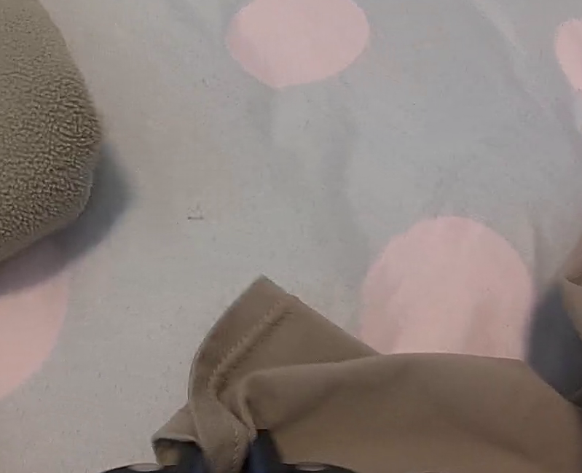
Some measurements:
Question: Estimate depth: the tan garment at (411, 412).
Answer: 0.160 metres

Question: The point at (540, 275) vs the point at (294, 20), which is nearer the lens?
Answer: the point at (540, 275)

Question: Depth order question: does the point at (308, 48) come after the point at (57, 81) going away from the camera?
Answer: yes

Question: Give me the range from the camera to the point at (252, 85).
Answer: 0.242 metres

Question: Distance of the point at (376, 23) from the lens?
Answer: 0.266 metres

